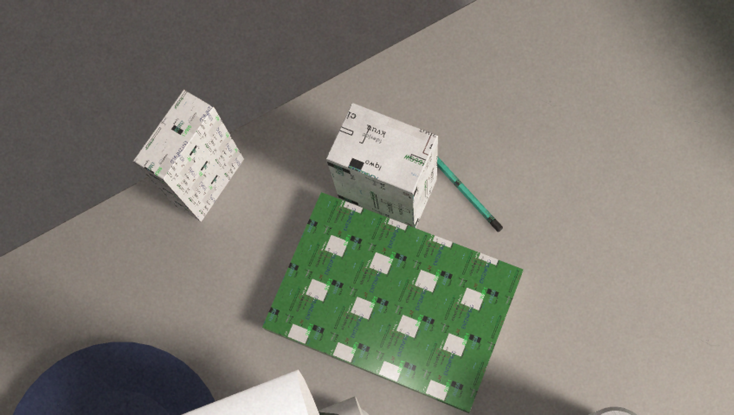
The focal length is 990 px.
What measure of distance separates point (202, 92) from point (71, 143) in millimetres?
287

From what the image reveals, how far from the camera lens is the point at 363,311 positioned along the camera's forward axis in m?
1.088

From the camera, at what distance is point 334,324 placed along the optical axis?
1.086 meters

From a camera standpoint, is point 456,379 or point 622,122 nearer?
point 456,379

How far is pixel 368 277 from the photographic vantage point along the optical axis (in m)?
1.098

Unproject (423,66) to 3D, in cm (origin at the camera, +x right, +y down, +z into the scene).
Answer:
(6.8, -16.9, 118.5)

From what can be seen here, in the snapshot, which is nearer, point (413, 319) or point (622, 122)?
point (413, 319)

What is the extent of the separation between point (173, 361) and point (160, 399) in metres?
0.045

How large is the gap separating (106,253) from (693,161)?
68.6 centimetres

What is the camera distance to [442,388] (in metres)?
1.061

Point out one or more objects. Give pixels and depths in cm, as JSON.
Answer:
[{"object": "book", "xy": [394, 301], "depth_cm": 108.9}, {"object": "box", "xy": [383, 164], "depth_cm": 99.3}, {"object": "pencil", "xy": [469, 195], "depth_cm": 113.1}]

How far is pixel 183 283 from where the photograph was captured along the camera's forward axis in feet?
3.717

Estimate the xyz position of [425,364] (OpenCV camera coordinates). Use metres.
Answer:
(0.063, 0.170, 1.069)

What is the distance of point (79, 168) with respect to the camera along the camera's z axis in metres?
2.003

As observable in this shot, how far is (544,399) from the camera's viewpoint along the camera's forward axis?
107.5 cm

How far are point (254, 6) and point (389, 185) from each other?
1.180m

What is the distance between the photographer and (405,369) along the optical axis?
106.9 centimetres
